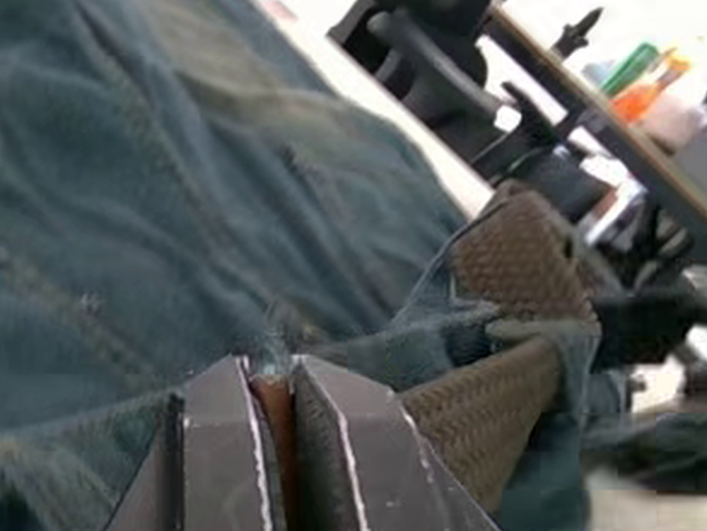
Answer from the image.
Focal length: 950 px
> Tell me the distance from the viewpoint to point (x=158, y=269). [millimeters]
About 262 mm from the camera.
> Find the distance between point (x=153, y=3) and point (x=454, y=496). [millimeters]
420 mm or so.
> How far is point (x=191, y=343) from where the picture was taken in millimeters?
244 mm from the camera.
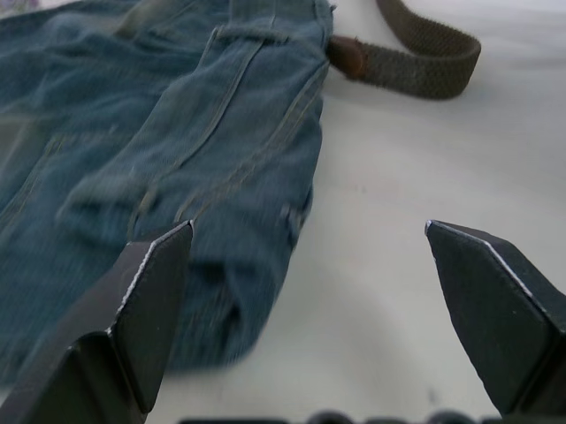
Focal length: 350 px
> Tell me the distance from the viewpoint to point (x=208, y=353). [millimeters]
About 122 mm from the camera.
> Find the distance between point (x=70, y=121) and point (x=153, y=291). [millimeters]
200 mm or so.
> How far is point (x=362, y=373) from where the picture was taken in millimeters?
117 mm from the camera.
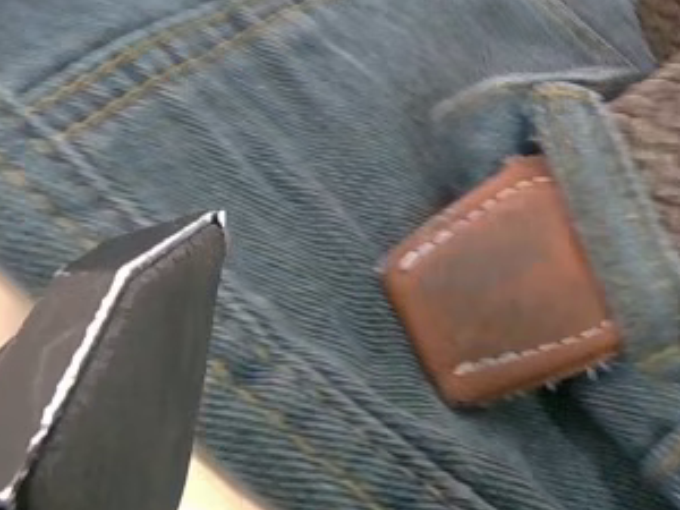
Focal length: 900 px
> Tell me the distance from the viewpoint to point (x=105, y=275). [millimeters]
About 80 mm from the camera.
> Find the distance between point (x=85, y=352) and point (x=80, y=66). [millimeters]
76 mm or so.
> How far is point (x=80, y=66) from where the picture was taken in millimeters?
135 mm from the camera.
